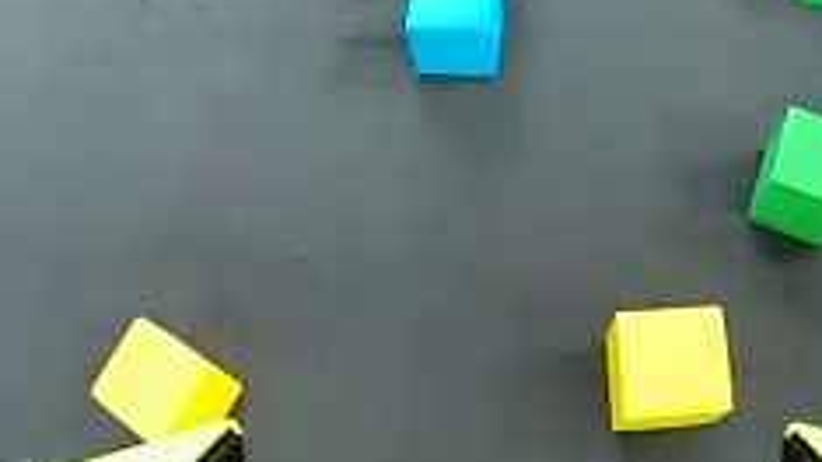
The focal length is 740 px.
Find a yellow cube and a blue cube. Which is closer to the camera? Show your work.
Yellow cube: at (666, 351), depth ≈ 19.4 cm
Blue cube: at (456, 12), depth ≈ 25.1 cm
Comparison: 19.4 < 25.1
Closer to the camera: yellow cube
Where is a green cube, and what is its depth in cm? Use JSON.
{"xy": [813, 166], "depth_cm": 21.9}
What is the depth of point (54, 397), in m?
0.22
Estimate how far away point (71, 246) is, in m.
0.24
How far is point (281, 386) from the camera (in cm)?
22.0
